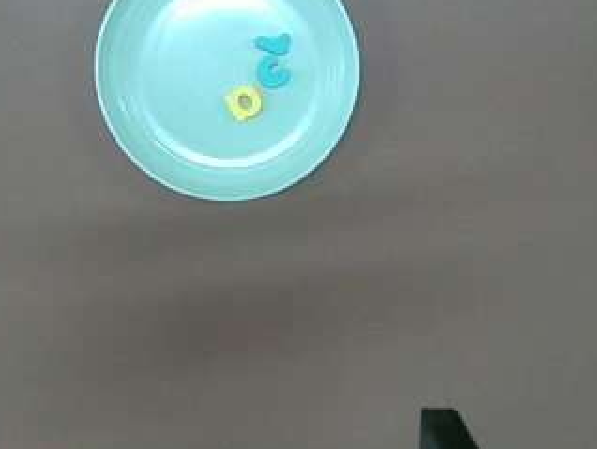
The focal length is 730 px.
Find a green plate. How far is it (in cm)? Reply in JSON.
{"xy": [153, 132], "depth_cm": 56.5}
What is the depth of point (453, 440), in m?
0.132
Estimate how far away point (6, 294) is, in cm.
59.3
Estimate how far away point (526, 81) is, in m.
0.572
